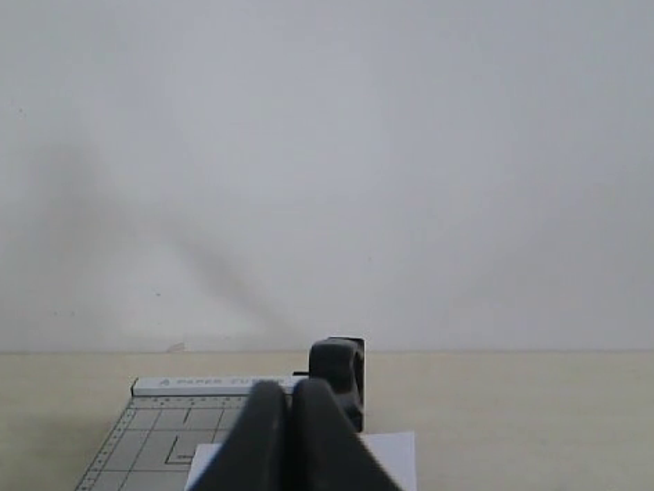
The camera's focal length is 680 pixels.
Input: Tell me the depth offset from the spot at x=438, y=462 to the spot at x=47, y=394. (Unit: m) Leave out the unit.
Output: 0.116
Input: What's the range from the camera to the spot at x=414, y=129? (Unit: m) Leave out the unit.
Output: 0.635
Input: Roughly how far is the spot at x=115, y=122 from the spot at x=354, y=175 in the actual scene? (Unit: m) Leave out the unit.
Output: 0.233
